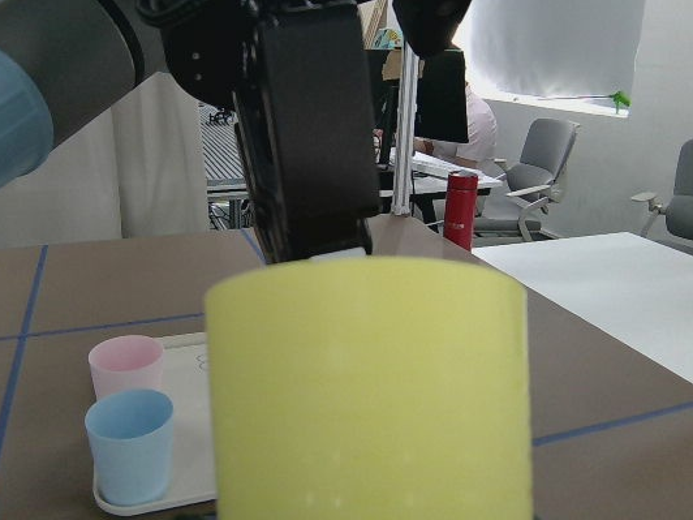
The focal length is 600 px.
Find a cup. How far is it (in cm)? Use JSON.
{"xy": [129, 425], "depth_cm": 56.1}
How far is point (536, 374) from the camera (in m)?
0.759
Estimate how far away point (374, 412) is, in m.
0.116
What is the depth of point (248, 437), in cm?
12.6
